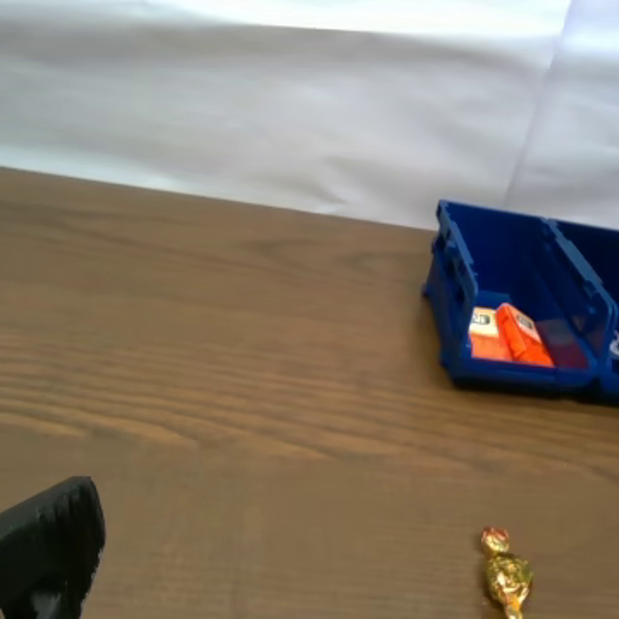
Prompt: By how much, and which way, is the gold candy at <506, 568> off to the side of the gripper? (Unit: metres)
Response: Approximately 0.064 m right.

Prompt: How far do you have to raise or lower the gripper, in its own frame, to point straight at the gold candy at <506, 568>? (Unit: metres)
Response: Shift 0.157 m down.

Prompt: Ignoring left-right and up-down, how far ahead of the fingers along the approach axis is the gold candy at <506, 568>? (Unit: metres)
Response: 0.118 m ahead.

